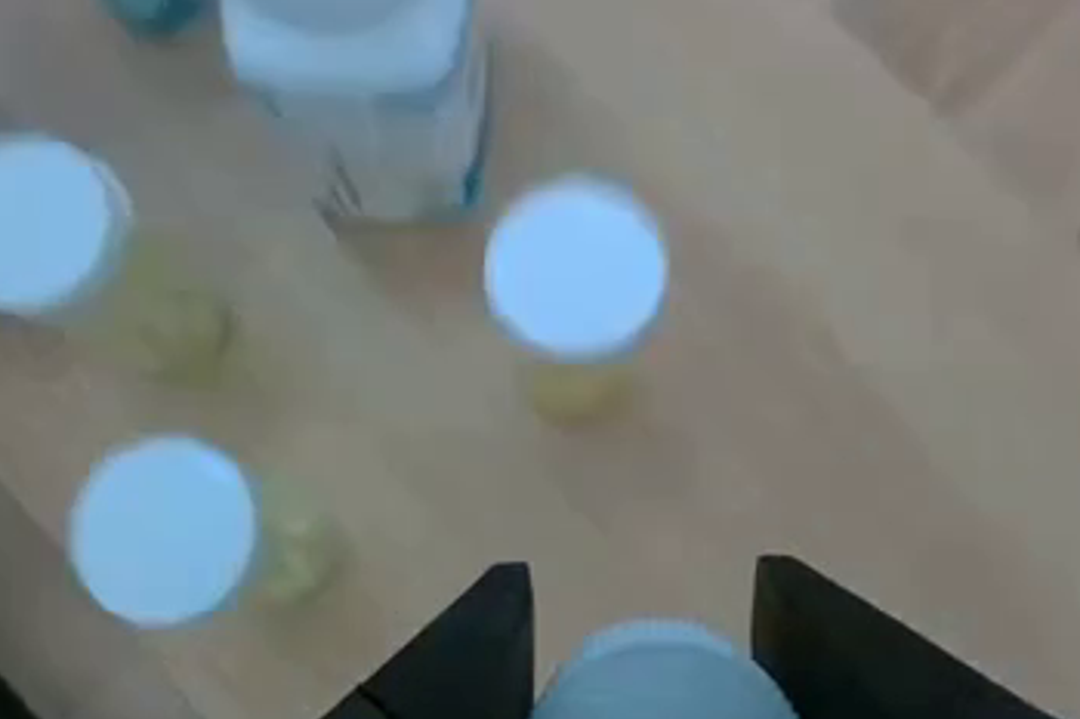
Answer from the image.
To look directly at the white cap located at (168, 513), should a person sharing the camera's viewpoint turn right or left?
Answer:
left
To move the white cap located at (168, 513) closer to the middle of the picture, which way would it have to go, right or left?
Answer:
right
